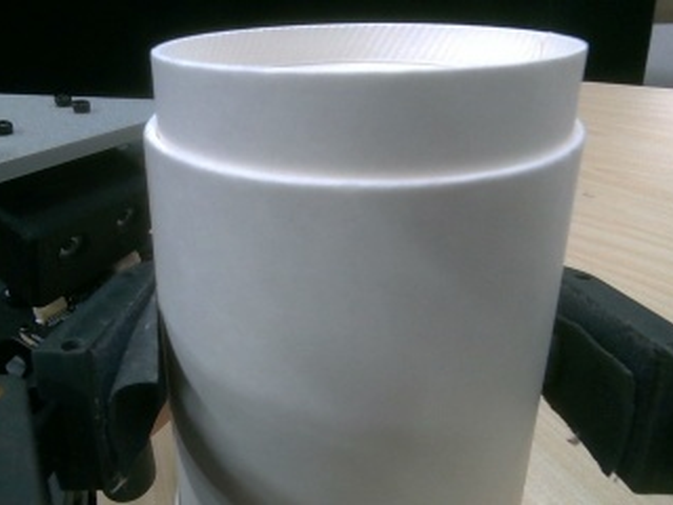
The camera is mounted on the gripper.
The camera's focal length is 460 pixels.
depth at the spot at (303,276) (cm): 5
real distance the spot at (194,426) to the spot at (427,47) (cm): 8
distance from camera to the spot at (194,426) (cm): 7
